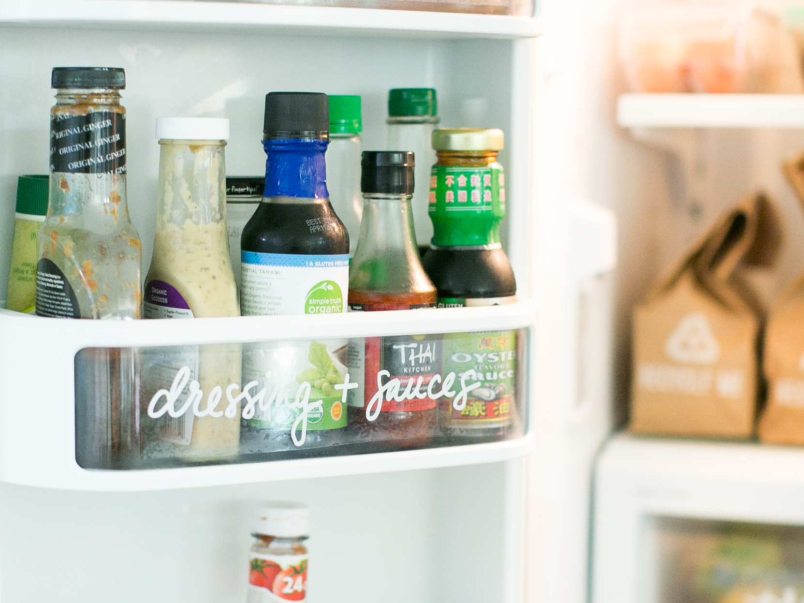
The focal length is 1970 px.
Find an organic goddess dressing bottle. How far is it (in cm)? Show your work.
Location: (195, 286)
Edges: (189, 117), (197, 461)
Apparent size = √((197 - 189)² + (461 - 117)²) = 344 px
Physical size ≈ 18.7 cm
Distance from the camera = focal length · physical size / apparent size = 1970 · 18.7 / 344 = 107.1 cm
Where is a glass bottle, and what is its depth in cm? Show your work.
Location: (92, 256)
Edges: (79, 66), (106, 466)
Apparent size = √((106 - 79)² + (466 - 66)²) = 401 px
Physical size ≈ 21.3 cm
Distance from the camera = focal length · physical size / apparent size = 1970 · 21.3 / 401 = 104.6 cm
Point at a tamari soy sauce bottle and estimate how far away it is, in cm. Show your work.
Location: (295, 285)
Edges: (292, 448), (295, 94)
Apparent size = √((295 - 292)² + (448 - 94)²) = 354 px
Physical size ≈ 19.2 cm
Distance from the camera = focal length · physical size / apparent size = 1970 · 19.2 / 354 = 106.8 cm
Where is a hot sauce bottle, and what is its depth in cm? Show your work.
Location: (392, 290)
Edges: (384, 152), (397, 443)
Apparent size = √((397 - 384)² + (443 - 152)²) = 291 px
Physical size ≈ 16.4 cm
Distance from the camera = focal length · physical size / apparent size = 1970 · 16.4 / 291 = 111.0 cm
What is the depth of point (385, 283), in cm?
112.3
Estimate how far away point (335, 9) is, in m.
1.05
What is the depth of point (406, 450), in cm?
110.0
